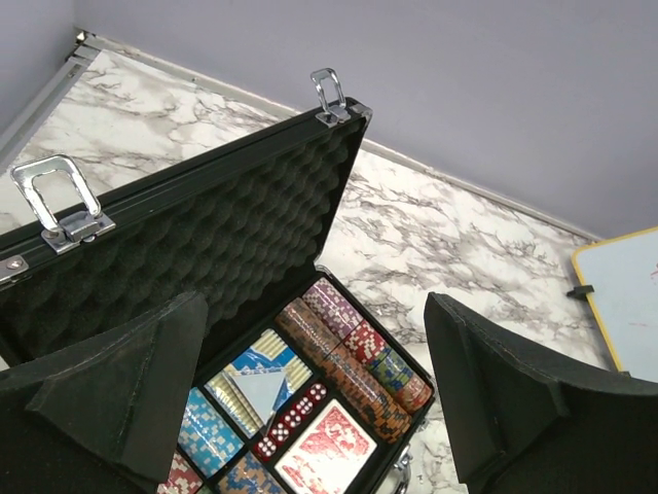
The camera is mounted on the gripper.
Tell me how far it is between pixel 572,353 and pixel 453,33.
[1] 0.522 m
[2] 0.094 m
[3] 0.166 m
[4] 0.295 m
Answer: 1
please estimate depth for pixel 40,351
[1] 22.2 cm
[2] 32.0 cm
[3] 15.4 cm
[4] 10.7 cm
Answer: 1
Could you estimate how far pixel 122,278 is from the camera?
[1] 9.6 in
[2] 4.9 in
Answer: 1
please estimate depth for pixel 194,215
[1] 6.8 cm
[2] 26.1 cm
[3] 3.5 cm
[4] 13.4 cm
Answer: 2
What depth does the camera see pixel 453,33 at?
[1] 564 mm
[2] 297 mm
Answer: 1
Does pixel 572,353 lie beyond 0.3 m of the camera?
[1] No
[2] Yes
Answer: 2
